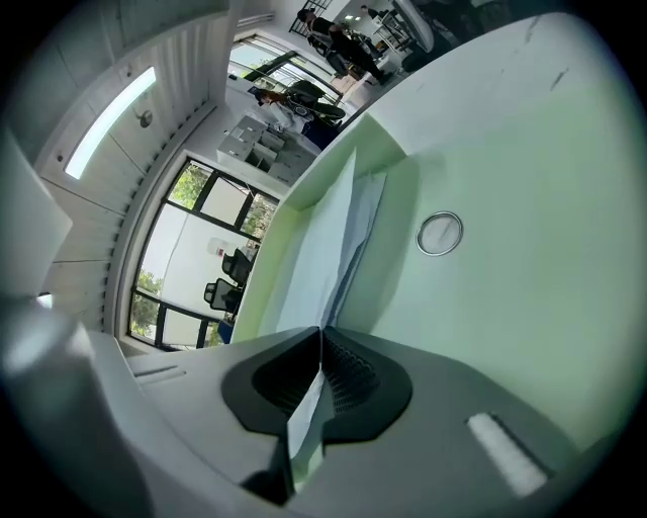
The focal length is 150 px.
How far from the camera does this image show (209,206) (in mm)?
2361

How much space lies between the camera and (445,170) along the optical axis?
0.08 meters

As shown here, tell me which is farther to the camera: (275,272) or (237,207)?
(237,207)

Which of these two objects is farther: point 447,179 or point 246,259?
point 246,259

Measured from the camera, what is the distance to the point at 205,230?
232.6 cm

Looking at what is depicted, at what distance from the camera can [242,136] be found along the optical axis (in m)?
1.98

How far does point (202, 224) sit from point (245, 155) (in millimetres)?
1414

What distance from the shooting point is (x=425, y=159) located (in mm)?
101

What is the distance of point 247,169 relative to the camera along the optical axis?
2182 mm

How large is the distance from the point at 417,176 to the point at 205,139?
365.1cm

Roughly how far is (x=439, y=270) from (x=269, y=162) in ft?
9.47

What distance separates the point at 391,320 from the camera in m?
0.09

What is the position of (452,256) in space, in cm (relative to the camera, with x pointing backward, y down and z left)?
(-7.0, 0.2, -7.1)

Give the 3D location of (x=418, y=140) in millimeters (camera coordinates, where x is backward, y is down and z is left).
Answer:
(-112, -109, -90)

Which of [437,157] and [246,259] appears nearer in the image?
[437,157]

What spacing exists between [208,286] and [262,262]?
2608 millimetres

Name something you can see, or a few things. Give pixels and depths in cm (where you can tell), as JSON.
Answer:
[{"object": "sheet", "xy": [320, 248]}, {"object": "round snap", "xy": [439, 233], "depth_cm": 7.9}]

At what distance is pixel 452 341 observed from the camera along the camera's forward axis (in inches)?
2.18
